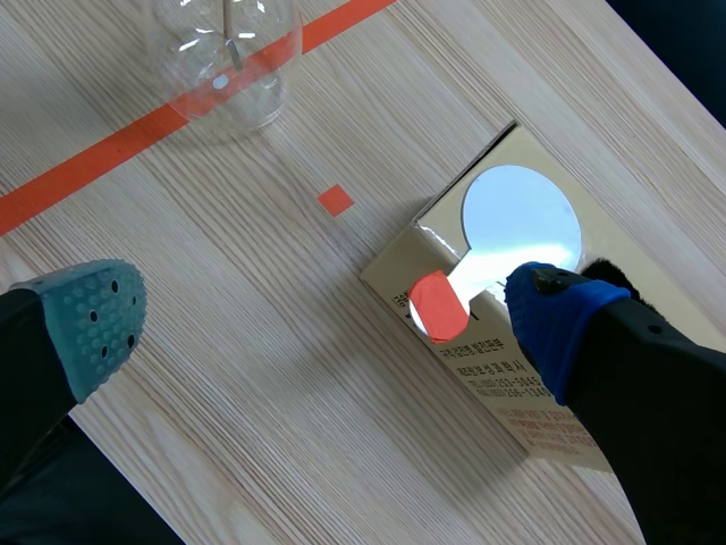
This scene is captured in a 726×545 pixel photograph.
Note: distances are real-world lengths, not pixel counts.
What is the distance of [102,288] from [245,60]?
23.4 cm

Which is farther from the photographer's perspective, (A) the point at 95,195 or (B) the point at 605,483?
(B) the point at 605,483

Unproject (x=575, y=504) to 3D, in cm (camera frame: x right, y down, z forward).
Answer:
(14.1, 16.0, 29.9)

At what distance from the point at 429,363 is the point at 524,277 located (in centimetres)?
20.2

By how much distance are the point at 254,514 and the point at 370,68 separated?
1.068 ft

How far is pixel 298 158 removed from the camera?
0.318 m

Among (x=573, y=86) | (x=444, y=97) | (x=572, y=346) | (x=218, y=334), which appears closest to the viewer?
(x=572, y=346)

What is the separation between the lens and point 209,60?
0.911ft

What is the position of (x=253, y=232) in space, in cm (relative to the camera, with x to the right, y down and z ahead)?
(-7.7, -2.5, 29.5)

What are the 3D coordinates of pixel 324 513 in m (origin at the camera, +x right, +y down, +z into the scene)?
(-0.026, 0.143, 0.259)

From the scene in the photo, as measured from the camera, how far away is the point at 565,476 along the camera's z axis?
30.2 cm

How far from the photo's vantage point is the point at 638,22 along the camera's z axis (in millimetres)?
472

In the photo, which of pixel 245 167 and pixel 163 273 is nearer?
pixel 163 273

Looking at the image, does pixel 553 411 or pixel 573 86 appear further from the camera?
pixel 573 86

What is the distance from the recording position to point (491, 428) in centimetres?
29.8

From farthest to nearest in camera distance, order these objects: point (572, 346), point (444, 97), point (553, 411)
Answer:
point (444, 97), point (553, 411), point (572, 346)

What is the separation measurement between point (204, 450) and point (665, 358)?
9.77 inches

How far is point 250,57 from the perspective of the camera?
0.921 ft

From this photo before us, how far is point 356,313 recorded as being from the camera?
0.975 ft

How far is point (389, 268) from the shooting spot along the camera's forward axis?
0.258m

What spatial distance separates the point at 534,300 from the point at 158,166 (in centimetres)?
27.0

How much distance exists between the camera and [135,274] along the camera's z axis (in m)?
0.102

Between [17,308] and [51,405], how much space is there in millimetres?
21
